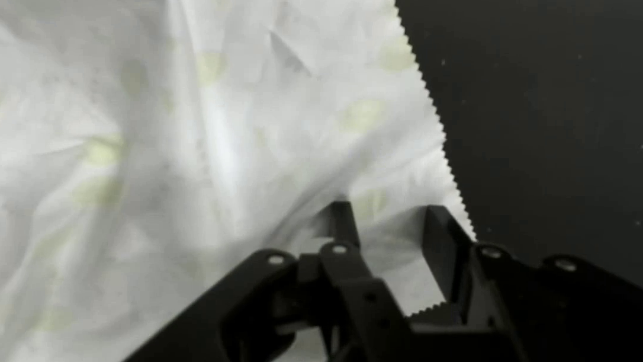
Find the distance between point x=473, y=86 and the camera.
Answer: Depth: 16.3 cm.
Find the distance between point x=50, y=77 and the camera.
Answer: 14.9 cm or so.
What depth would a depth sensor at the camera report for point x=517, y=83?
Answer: Its depth is about 16.3 cm.
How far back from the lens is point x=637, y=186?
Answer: Roughly 17.7 cm from the viewpoint.
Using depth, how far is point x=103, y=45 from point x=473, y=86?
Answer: Somewhere around 13.3 cm.
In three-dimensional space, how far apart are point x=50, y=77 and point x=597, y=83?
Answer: Looks like 19.8 cm.
